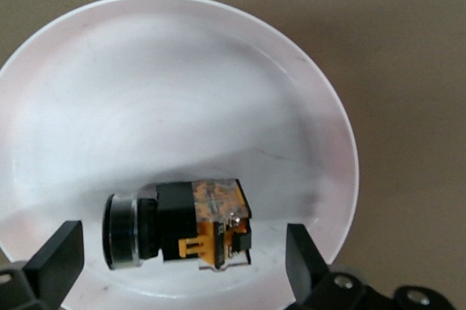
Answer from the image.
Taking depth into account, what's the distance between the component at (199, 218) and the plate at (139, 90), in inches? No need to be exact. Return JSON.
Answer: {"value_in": 3}
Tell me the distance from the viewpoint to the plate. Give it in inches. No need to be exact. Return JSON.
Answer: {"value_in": 7}
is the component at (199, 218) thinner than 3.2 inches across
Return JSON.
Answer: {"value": true}
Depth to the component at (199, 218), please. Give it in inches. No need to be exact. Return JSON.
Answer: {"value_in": 6}
